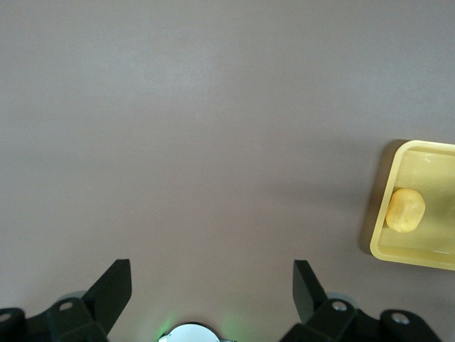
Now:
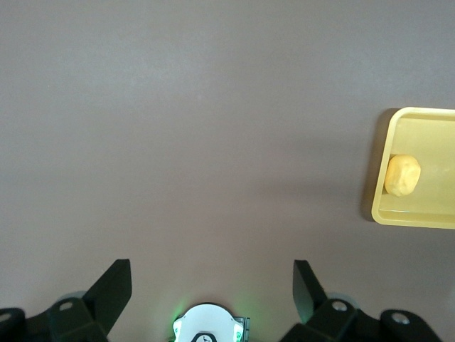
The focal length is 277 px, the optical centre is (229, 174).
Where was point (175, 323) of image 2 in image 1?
[160, 340]
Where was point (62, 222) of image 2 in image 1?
[52, 229]
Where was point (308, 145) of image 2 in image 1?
[308, 171]
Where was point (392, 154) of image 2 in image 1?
[395, 188]
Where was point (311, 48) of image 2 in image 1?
[317, 71]
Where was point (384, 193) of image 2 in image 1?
[384, 227]
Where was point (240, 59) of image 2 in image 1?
[242, 78]
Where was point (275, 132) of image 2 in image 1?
[274, 156]
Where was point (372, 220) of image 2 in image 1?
[370, 254]
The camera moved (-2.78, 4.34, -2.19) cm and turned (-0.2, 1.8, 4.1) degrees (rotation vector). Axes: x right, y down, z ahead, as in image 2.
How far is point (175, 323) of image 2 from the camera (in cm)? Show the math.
Same point in image 1: (160, 340)
Lens distortion: small
Without the rotation = (160, 340) rotated by (0.2, -1.8, -4.1) degrees = (163, 345)
Disparity in y = 345 - 323 = 22 px
Pixels from centre = 345 - 174 = 171 px
Depth = (focal length · move down - pixels from centre · move ahead) / disparity = (277 · 4.34 - 171 · (-2.19)) / 22 = (1202.18 - (-374.49)) / 22 = 1576.67 / 22 = 71.7 cm
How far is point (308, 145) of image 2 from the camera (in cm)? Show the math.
Same point in image 1: (308, 171)
Lens distortion: small
Without the rotation = (308, 171) rotated by (0.2, -1.8, -4.1) degrees = (298, 165)
Disparity in y = 165 - 145 = 20 px
Pixels from centre = 165 - 174 = -9 px
Depth = (focal length · move down - pixels from centre · move ahead) / disparity = (277 · 4.34 - (-9) · (-2.19)) / 20 = (1202.18 - 19.71) / 20 = 1182.47 / 20 = 59.1 cm
